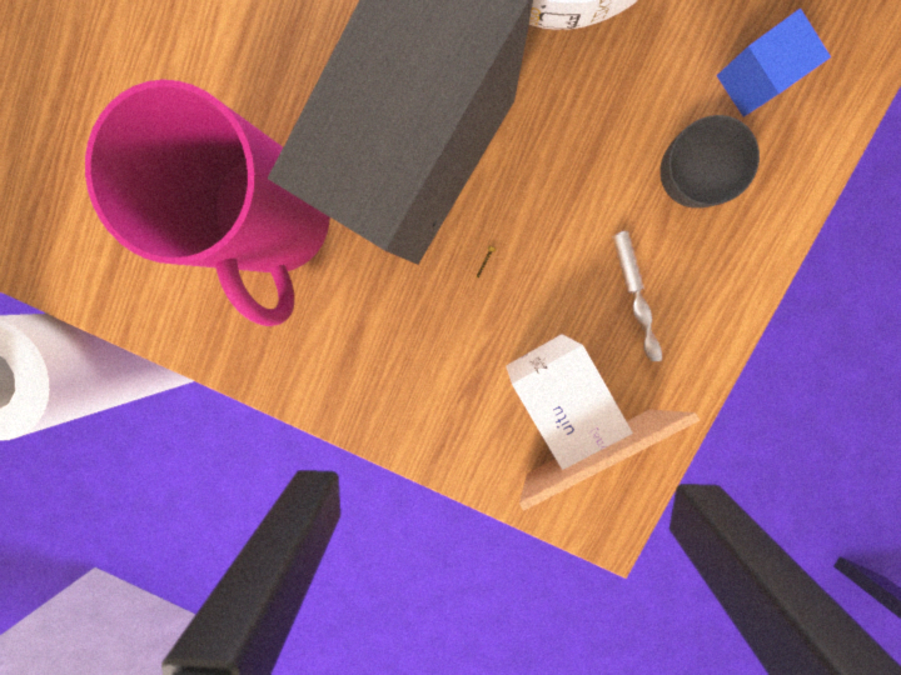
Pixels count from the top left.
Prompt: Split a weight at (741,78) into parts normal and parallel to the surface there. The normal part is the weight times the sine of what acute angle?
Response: around 0 degrees

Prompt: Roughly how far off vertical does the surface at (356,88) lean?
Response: around 90 degrees

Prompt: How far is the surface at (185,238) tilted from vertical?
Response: around 0 degrees

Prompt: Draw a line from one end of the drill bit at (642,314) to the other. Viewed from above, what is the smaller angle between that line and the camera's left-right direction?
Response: around 72 degrees

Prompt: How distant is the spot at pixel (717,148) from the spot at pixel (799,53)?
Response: around 5 centimetres

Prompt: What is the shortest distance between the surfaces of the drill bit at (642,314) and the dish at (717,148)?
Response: around 3 centimetres

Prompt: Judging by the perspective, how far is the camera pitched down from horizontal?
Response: around 82 degrees

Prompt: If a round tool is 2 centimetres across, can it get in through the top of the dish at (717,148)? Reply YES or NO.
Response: YES

